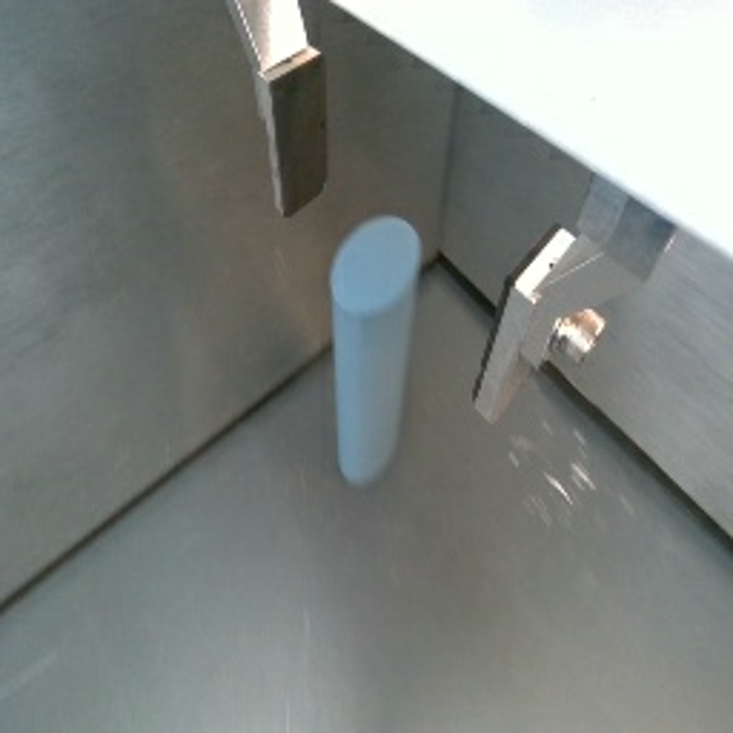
> What's the additional depth of the surface at <416, 387> compared with the surface at <585, 628>?
a. 0.268 meters
b. 0.128 meters
c. 0.561 meters
d. 0.061 meters
d
> For this image, determine the depth of the surface at <531, 619>.
a. 0.410 meters
b. 0.207 meters
b
> what is distance of the surface at <201, 562> to the camera
a. 0.218 meters
b. 0.727 meters
c. 0.398 meters
a
